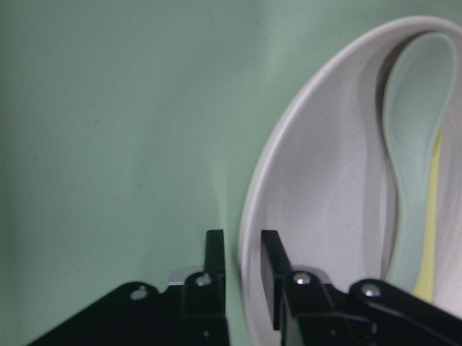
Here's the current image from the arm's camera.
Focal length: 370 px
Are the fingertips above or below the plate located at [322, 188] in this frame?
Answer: Below.
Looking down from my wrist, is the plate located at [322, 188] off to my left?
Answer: No.
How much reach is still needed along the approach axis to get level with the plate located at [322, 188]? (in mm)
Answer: 23 millimetres.
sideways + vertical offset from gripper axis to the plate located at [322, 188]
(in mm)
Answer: 38 millimetres right, then 23 millimetres up.
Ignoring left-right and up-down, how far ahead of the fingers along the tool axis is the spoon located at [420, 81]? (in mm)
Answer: 52 millimetres.
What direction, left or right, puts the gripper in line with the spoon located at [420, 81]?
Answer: Right.
